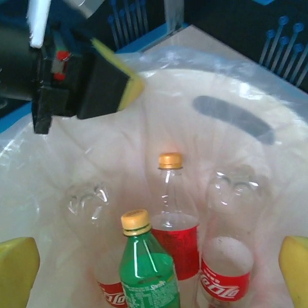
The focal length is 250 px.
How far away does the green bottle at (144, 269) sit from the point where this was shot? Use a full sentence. The camera sees the green bottle at (144, 269) at a depth of 259 mm.
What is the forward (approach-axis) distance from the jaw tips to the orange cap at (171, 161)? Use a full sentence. The fingertips would draw level with the orange cap at (171, 161) after a forward move of 220 mm.
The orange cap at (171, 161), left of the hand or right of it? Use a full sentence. Horizontally, the orange cap at (171, 161) is offset from the gripper to the right.
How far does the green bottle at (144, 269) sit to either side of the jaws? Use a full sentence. The arm's lateral step to align the jaws with the green bottle at (144, 269) is 13 mm left.
